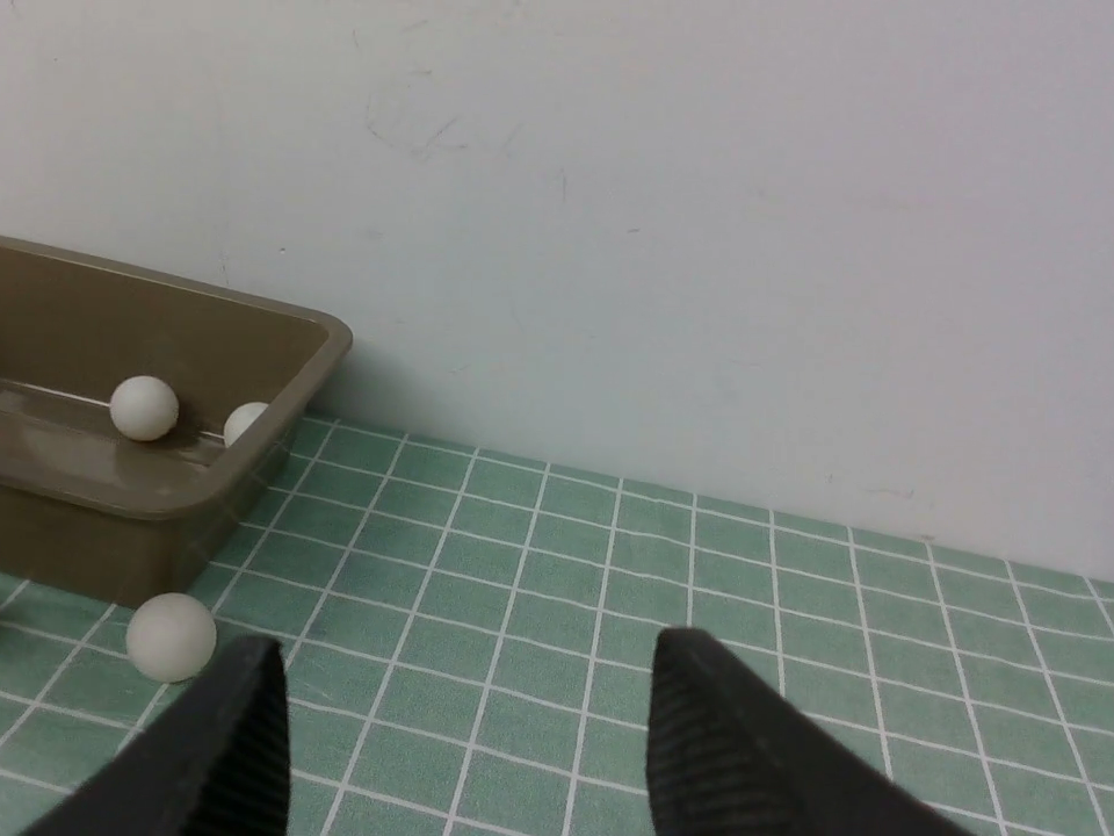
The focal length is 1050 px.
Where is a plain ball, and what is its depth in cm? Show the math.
Pixel: (170, 631)
Edges: (139, 669), (202, 606)
Size in pixels = √((202 − 139)² + (669 − 606)²) = 89 px
Physical size ≈ 3.9 cm
Distance = focal length × physical size / size in pixels = 1050 × 3.9 / 89 = 46.0 cm
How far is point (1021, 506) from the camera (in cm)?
64.0
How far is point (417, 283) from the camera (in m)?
0.654
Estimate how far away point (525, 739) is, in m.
0.488
